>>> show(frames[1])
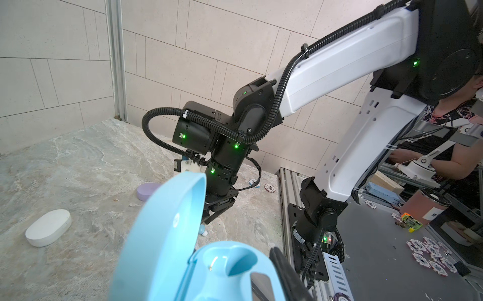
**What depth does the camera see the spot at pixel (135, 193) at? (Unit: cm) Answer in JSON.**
{"answer_cm": 41.9}

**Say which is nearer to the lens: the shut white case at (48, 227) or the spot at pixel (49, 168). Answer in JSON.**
{"answer": "shut white case at (48, 227)"}

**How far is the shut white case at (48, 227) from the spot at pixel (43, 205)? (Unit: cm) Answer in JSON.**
{"answer_cm": 9.0}

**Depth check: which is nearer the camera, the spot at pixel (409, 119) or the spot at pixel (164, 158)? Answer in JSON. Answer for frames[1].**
{"answer": "spot at pixel (409, 119)"}

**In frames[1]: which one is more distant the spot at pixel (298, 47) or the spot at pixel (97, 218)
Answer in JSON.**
{"answer": "spot at pixel (298, 47)"}

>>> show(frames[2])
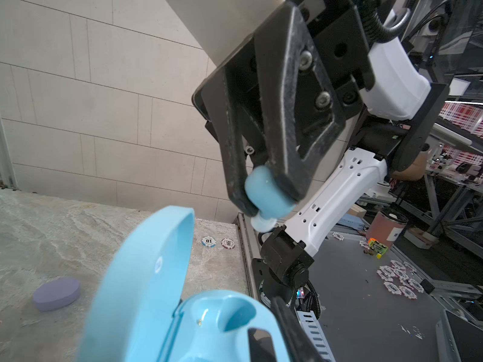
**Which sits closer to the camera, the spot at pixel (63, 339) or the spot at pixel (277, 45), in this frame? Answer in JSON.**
{"answer": "spot at pixel (277, 45)"}

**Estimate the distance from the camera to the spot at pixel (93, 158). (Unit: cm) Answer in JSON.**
{"answer_cm": 58.8}

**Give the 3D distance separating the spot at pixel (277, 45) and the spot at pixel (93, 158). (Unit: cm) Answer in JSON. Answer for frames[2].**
{"answer_cm": 68.2}

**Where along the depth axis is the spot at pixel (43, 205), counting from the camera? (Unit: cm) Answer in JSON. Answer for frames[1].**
{"answer_cm": 33.8}

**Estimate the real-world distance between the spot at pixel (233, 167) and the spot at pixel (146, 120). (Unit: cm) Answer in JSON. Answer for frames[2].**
{"answer_cm": 57.8}

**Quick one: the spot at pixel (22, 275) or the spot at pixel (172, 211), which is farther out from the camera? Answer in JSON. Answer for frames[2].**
{"answer": "spot at pixel (22, 275)"}

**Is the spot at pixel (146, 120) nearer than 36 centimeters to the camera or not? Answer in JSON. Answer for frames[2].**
{"answer": false}

